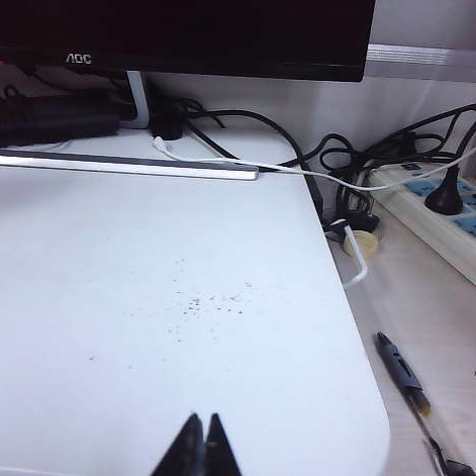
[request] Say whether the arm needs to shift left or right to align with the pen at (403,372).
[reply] right
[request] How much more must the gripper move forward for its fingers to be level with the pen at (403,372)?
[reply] 6.1 inches
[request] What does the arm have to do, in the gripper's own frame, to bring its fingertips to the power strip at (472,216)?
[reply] 8.7 inches right, 5.3 inches down, 13.4 inches forward
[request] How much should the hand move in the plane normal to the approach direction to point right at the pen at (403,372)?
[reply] 4.2 inches right, 6.0 inches down
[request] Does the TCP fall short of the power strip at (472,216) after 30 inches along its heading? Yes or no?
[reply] no
